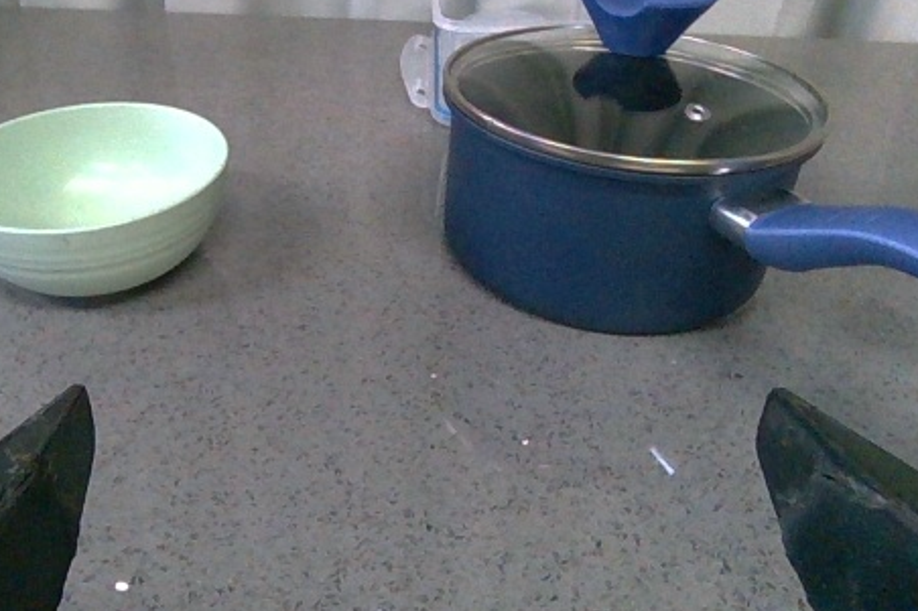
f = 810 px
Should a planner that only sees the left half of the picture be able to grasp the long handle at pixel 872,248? no
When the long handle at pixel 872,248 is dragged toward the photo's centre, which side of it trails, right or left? right
